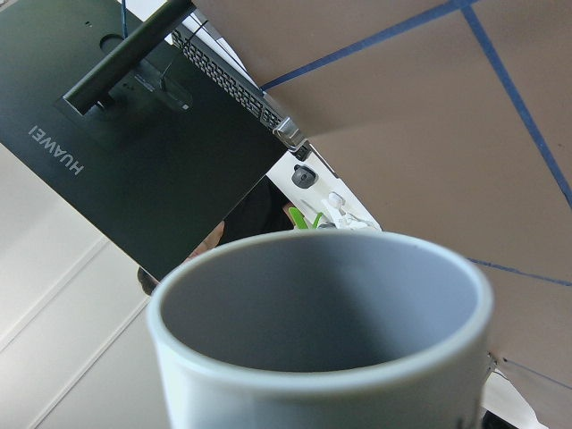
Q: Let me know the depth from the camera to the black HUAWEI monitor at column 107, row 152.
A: Its depth is about 67.0 cm.
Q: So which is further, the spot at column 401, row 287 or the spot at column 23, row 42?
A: The spot at column 23, row 42 is further away.
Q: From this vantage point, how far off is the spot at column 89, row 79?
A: 63.7 cm.
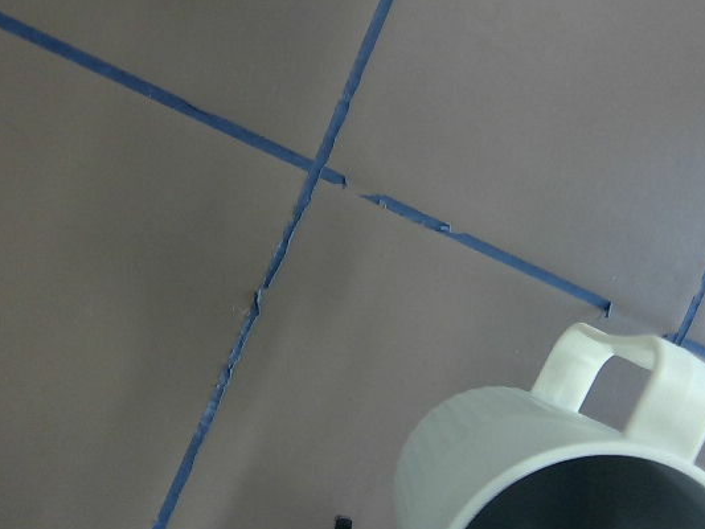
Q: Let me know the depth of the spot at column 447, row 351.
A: Its depth is about 54.0 cm.
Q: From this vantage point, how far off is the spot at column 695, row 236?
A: 58.1 cm.
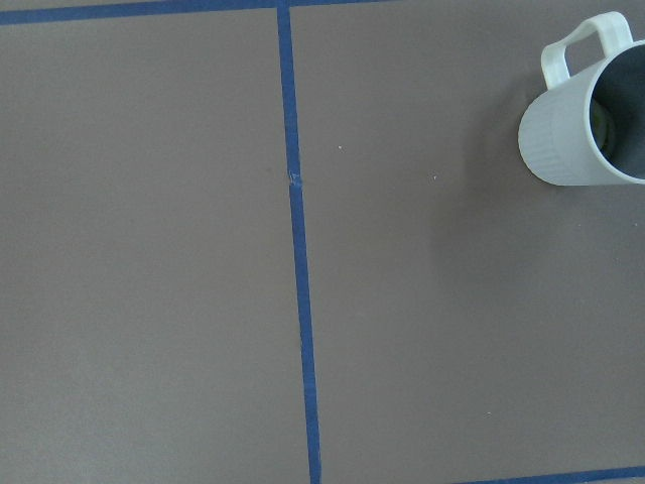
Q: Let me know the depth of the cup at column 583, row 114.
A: Its depth is about 28.8 cm.
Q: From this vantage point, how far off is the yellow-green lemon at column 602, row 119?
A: 36.7 cm.
